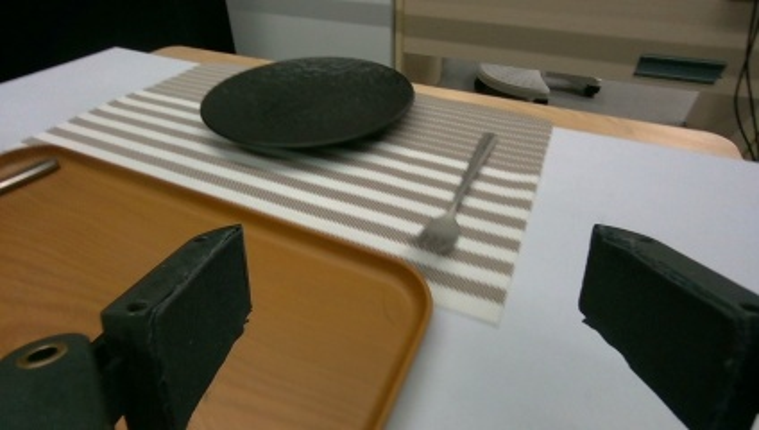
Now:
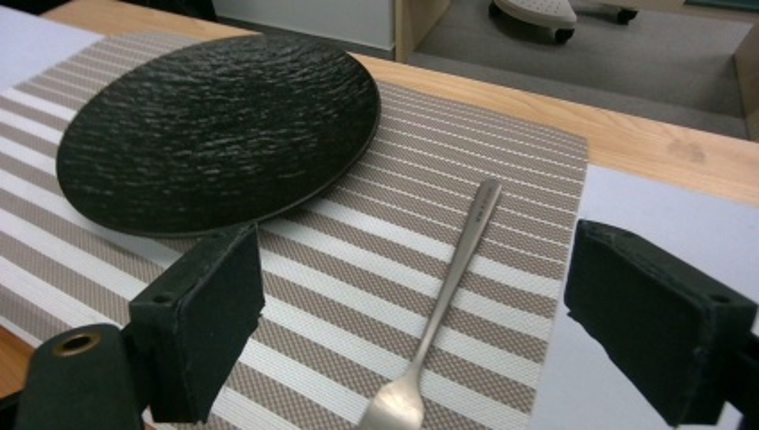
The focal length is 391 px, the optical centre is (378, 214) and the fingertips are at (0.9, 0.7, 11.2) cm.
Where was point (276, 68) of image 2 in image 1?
[336, 76]
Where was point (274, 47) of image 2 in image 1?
[333, 64]
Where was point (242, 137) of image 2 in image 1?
[318, 111]
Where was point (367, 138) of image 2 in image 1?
[407, 106]
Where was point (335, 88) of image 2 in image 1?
[380, 86]
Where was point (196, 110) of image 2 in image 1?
[283, 97]
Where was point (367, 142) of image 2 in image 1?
[403, 111]
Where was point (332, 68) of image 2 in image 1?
[376, 75]
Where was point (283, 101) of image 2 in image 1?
[344, 93]
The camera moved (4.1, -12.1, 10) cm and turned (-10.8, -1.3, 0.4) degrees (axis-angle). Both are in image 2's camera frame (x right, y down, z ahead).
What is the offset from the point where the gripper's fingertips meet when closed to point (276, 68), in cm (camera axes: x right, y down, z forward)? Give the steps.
Match in image 1: (336, 76)
Lens distortion: small
Corrected for the turn = (336, 76) rotated by (10.8, 1.3, -0.4) degrees = (340, -13)
Parallax in y = -13 − 68 = -81 px
Pixels from centre = -13 − 214 = -227 px
Depth = (focal length × move down − pixels from centre × move ahead) / parallax = (391 × (-12.1) − (-227) × 10) / (-81) = (-4731.1 − (-2270)) / (-81) = -2461.1 / (-81) = 30.4 cm
Right of the camera = (x − centre x) × depth / focal length = (276 − 378) × 30.4 / 391 = -7.9 cm
Down from the camera = (y − centre y) × depth / focal length = (68 − 214) × 30.4 / 391 = -11.4 cm
From the fingertips = (right, down, depth) − fingertips = (-7.9, -11.4, 30.4) − (0.9, 0.7, 11.2) = (-8.8, -12.1, 19.2) cm
Would the fingertips close on that exact spot? no
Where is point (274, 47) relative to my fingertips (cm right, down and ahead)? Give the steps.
Match in image 1: (333, 64)
Lens distortion: small
Corrected for the turn = (333, 64) rotated by (10.8, 1.3, -0.4) degrees = (337, -27)
Parallax in y = -27 − 47 = -74 px
Pixels from centre = -27 − 214 = -241 px
Depth = (focal length × move down − pixels from centre × move ahead) / parallax = (391 × (-12.1) − (-241) × 10) / (-74) = (-4731.1 − (-2410)) / (-74) = -2321.1 / (-74) = 31.4 cm
Right of the camera = (x − centre x) × depth / focal length = (274 − 378) × 31.4 / 391 = -8.4 cm
Down from the camera = (y − centre y) × depth / focal length = (47 − 214) × 31.4 / 391 = -13.4 cm
From the fingertips = (right, down, depth) − fingertips = (-8.4, -13.4, 31.4) − (0.9, 0.7, 11.2) = (-9.3, -14.1, 20.2) cm
Would the fingertips close on that exact spot? no
